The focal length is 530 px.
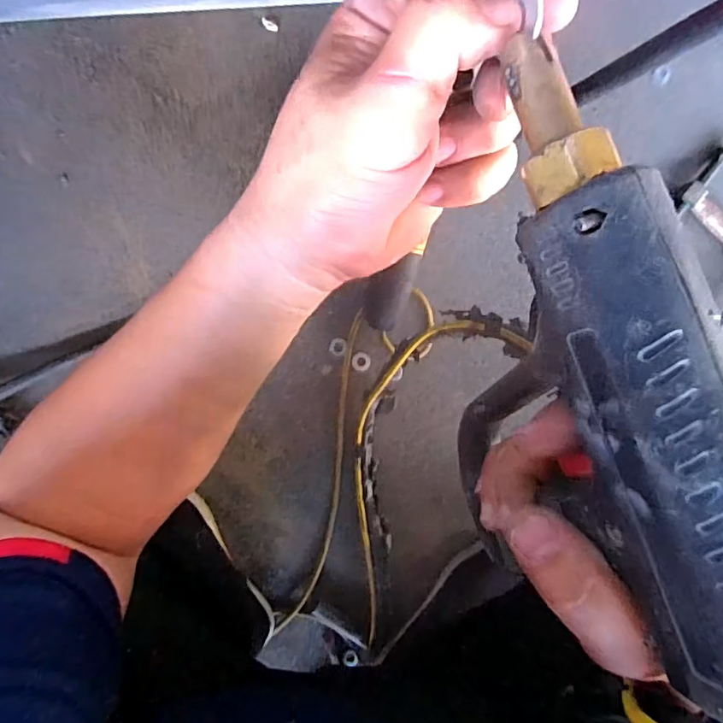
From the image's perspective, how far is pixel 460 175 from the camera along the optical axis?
0.675ft

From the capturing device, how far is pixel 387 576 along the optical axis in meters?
0.711

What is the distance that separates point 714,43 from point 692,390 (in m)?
0.762

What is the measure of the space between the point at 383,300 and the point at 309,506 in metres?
0.297

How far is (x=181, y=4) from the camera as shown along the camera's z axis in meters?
0.328

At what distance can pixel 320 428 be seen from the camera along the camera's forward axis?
28.13 inches

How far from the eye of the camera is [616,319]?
0.483 ft

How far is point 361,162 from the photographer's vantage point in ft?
0.577

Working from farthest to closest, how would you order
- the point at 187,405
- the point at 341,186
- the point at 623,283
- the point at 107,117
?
the point at 107,117 > the point at 187,405 > the point at 341,186 > the point at 623,283

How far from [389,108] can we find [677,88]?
2.357 feet

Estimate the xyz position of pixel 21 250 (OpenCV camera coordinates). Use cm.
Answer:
(-44.9, -14.6, 69.6)

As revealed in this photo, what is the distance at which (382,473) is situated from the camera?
71.9 cm

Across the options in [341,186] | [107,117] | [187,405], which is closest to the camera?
[341,186]

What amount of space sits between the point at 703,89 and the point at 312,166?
739 millimetres

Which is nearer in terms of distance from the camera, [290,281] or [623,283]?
[623,283]

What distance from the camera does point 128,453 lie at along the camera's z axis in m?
0.264

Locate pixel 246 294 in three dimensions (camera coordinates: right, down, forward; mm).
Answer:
(-50, -29, 231)

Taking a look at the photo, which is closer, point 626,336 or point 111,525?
point 626,336

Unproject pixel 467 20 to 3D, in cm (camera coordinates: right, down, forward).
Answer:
(3.2, -10.3, 15.9)

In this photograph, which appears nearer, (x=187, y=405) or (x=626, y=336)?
(x=626, y=336)

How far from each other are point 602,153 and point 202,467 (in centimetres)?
25.0

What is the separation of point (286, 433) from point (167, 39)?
50.8 cm

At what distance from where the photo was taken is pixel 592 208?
0.146 m
